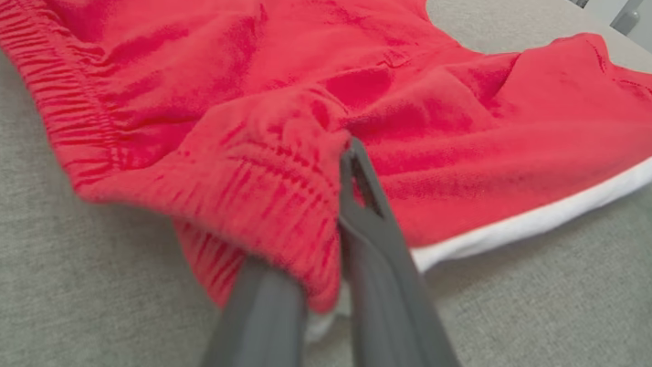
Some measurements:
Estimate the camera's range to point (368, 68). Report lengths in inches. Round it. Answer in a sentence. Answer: Measured from the camera, point (368, 68) is 8 inches away.
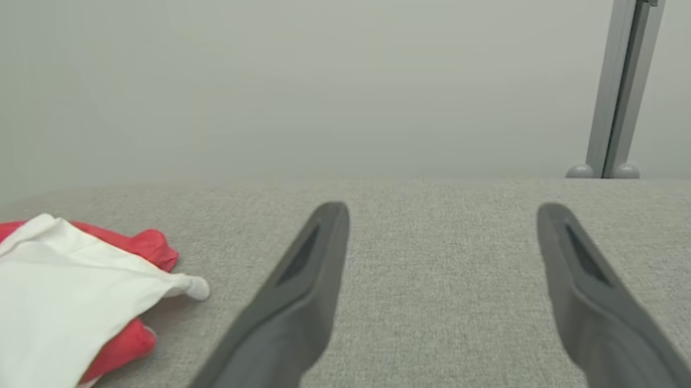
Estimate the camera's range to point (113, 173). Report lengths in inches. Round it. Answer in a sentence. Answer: Measured from the camera, point (113, 173) is 31 inches away.
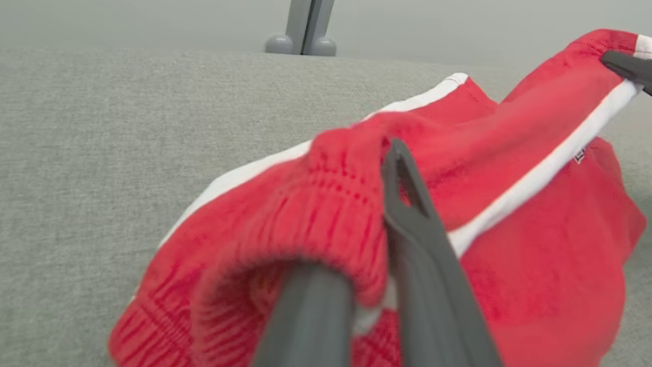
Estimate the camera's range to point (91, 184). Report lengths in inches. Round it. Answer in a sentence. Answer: Measured from the camera, point (91, 184) is 8 inches away.
